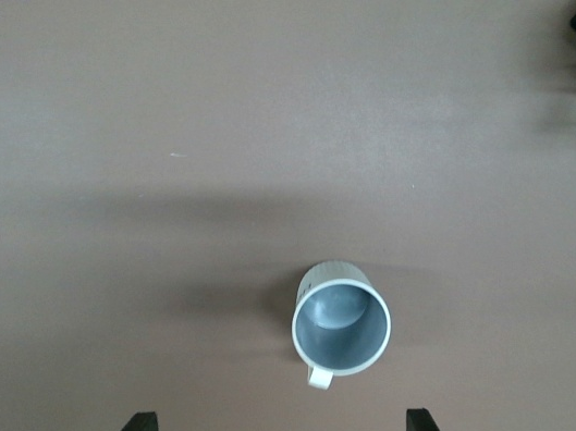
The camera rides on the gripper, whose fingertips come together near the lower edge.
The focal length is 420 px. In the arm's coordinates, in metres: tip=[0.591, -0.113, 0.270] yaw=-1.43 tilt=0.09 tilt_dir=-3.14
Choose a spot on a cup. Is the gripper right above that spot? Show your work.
Cup: at (342, 321)
Spot straight below the gripper: (302, 266)
Error right in the image ≈ 0.041 m
Error up in the image ≈ -0.059 m
Image right, in the arm's axes = (cos(yaw), sin(yaw)) = (cos(-1.43), sin(-1.43)) = (0.140, -0.990)
Image up, in the arm's axes = (-sin(yaw), cos(yaw)) = (0.990, 0.140)
Move = error right × image right + error up × image up = 0.041 × (0.140, -0.990) + (-0.059) × (0.990, 0.140) = (-0.053, -0.049) m
New position = tip + move = (0.591, -0.113) + (-0.053, -0.049) = (0.538, -0.162) m
Distance to move = √((-0.053)² + (-0.049)²) = 0.072 m
Lined up (within 0.02 m)? 0.072 ≥ 0.02, so no
